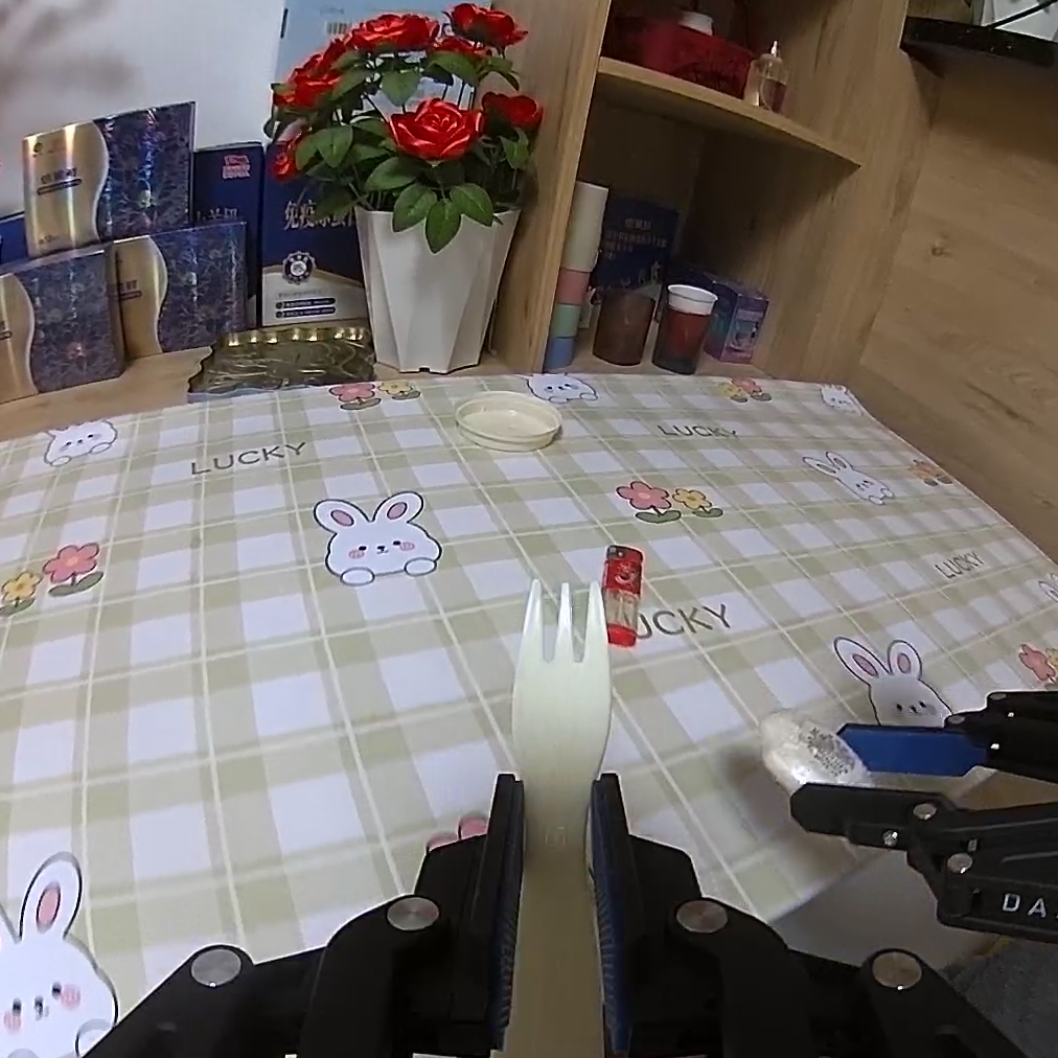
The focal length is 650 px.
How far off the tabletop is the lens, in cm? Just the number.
23.8
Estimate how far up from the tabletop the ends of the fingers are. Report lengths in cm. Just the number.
12.5
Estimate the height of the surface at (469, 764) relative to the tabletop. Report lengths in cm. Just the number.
0.0
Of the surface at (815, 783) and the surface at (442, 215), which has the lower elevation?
surface at (815, 783)
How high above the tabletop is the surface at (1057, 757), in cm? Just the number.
11.8
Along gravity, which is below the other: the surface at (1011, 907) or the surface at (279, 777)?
surface at (279, 777)
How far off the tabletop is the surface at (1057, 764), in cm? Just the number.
11.6
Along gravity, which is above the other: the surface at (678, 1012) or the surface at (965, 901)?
surface at (678, 1012)
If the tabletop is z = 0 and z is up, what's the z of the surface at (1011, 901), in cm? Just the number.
12.8
